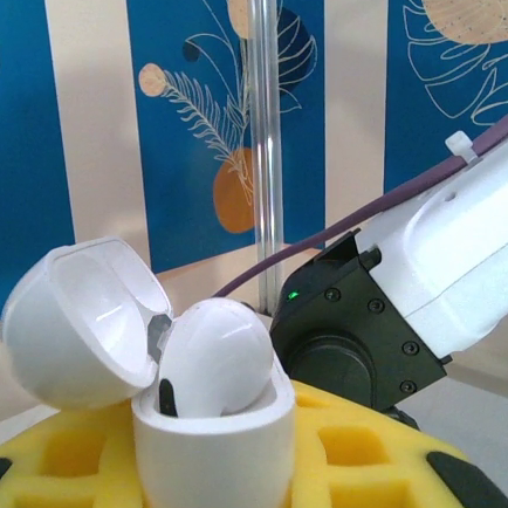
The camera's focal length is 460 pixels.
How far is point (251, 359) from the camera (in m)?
0.064
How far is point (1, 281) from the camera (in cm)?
60.1
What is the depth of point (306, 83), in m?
0.813
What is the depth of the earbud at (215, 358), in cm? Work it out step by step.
Physical span: about 1.6 cm
Opposite edges: (162, 358), (273, 358)
Span in the image = 273 - 162 = 111 px
Depth = focal length * physical span / span in the image = 460 * 1.6 / 111 = 6.6 cm
